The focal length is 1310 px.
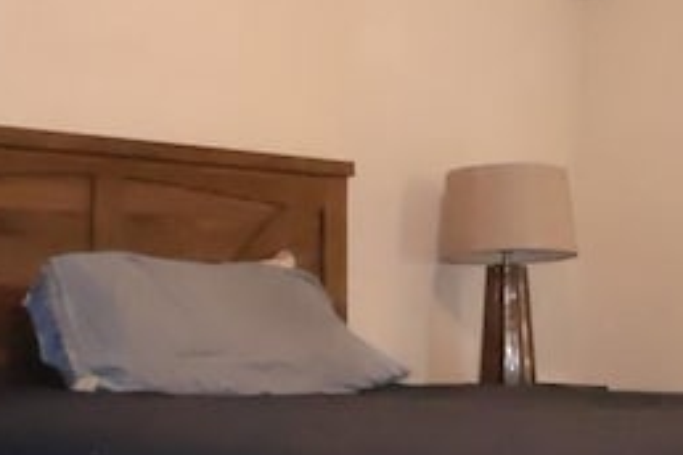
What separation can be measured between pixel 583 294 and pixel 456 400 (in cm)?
205

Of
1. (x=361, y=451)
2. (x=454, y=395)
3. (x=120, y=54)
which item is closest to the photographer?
(x=361, y=451)

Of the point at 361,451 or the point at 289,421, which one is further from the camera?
the point at 289,421

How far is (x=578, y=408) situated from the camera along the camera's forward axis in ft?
7.82

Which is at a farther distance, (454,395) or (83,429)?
(454,395)

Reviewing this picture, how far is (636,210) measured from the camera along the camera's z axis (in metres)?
4.42

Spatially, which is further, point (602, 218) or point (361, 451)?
point (602, 218)

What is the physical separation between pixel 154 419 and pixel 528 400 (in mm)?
815

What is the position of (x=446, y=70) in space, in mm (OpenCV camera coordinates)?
(333, -499, 4143)

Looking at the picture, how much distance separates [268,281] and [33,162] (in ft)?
1.97

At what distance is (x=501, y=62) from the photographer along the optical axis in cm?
432

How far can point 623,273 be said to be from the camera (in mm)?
4453

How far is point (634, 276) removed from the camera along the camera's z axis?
174 inches

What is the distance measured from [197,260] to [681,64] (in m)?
1.91

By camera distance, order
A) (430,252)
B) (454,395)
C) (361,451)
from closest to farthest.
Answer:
(361,451) < (454,395) < (430,252)

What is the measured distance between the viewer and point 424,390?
9.78 ft

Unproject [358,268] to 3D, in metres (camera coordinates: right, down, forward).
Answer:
(0.05, 0.12, 3.87)

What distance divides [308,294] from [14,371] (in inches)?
27.3

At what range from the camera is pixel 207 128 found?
11.6ft

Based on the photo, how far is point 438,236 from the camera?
13.3 feet

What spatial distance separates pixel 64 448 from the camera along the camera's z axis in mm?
2004

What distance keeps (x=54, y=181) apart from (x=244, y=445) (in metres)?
1.44

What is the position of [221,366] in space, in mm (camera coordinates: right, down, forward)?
(-251, 294, 2794)
